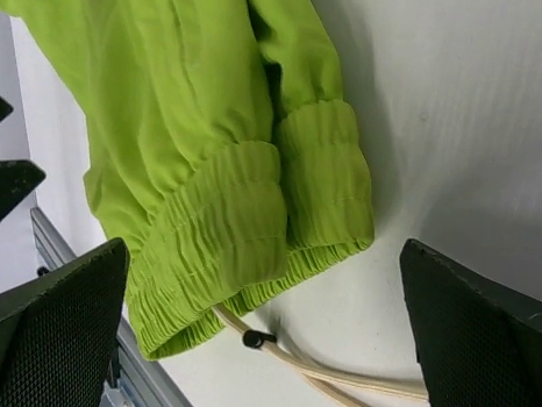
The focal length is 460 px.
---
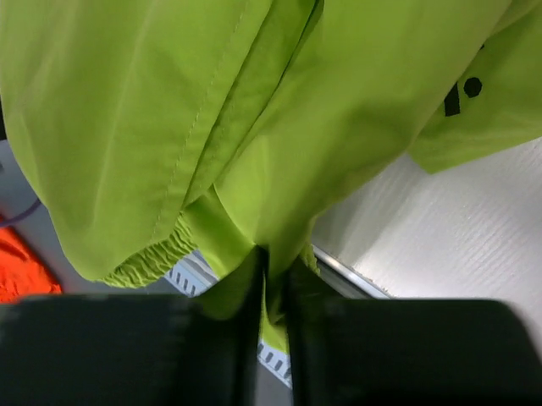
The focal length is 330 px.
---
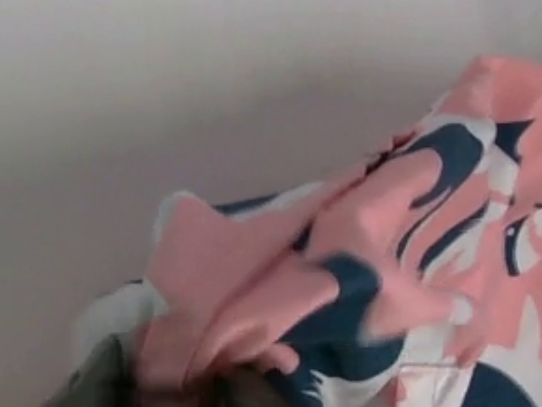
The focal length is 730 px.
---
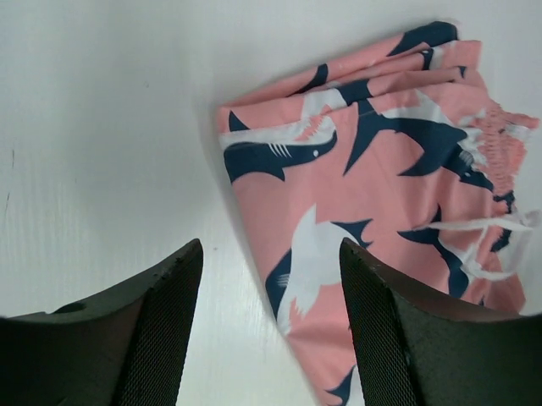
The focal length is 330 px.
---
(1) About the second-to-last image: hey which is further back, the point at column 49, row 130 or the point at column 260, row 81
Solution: The point at column 260, row 81
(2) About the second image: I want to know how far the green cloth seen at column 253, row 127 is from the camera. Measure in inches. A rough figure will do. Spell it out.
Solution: Six inches
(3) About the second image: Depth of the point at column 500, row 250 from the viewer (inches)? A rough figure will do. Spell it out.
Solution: Seven inches
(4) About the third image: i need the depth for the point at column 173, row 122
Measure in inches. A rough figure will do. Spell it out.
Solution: Twelve inches
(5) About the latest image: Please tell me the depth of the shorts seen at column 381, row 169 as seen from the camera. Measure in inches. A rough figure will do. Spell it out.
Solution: Ten inches
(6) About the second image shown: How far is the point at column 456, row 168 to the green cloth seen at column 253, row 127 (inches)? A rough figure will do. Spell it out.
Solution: Four inches
